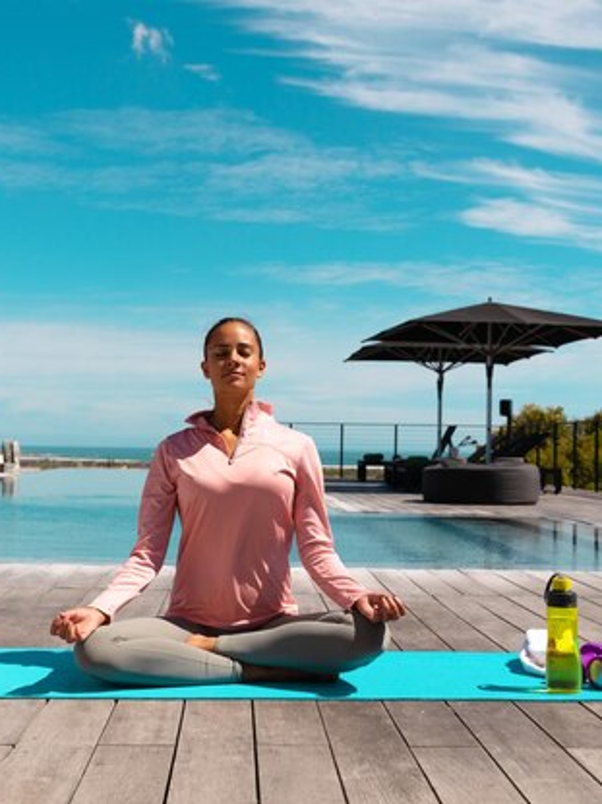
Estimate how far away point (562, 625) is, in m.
2.729
